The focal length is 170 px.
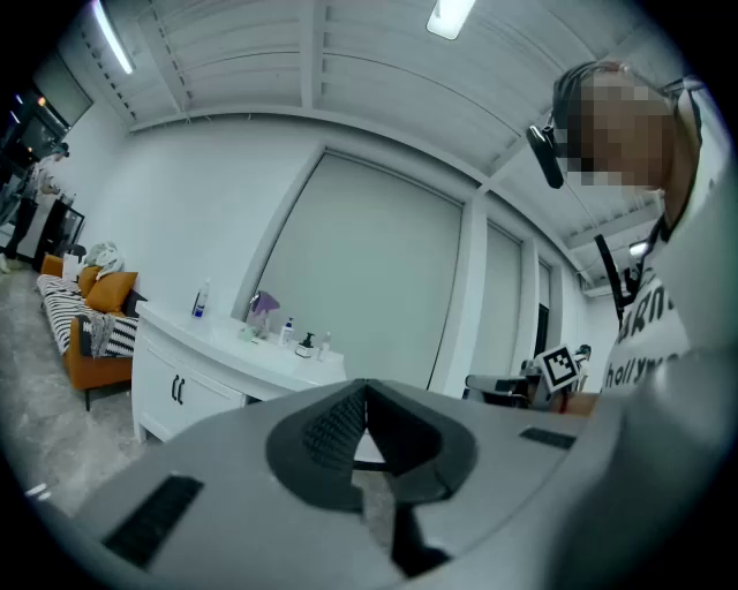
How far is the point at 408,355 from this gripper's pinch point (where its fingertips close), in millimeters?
1331

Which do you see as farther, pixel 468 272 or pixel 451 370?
pixel 468 272

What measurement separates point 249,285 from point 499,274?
2365 mm

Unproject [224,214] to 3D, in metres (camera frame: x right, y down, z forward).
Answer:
(-1.066, -0.600, 1.014)

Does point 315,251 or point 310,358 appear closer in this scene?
point 310,358

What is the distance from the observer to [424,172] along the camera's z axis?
145.2 centimetres

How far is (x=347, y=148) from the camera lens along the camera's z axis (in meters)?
1.374

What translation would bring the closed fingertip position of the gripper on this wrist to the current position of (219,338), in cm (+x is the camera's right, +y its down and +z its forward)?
(-77.5, 17.1, 62.2)

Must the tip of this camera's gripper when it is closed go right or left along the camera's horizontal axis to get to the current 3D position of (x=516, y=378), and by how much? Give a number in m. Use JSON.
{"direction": "right", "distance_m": 0.233}

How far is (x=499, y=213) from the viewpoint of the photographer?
1590 millimetres

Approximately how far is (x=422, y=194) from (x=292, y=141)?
1.355 m

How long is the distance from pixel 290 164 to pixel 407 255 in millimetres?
1261

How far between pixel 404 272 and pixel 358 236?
478 millimetres

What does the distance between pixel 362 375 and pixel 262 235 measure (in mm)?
1233

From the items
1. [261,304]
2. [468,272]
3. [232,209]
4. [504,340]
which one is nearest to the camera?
[261,304]

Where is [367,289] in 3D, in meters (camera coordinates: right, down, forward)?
(-0.001, -0.041, 1.329)

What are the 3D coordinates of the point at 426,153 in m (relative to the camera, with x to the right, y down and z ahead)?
(0.601, -1.453, 1.446)

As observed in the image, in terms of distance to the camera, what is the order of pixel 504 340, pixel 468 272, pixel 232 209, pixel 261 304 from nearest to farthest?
pixel 261 304, pixel 232 209, pixel 468 272, pixel 504 340

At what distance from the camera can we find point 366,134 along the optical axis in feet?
4.397

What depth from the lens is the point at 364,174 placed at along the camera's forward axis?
147.7cm

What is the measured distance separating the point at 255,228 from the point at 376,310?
3.494 ft

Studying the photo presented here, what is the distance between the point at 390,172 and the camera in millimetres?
1513

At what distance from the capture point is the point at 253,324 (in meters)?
1.124

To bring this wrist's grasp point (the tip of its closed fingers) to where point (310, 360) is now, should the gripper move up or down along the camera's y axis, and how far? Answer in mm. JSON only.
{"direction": "down", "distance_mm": 307}

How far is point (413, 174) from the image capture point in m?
1.511

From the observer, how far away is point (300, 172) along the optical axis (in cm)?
119.0

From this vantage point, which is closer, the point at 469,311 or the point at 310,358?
the point at 310,358
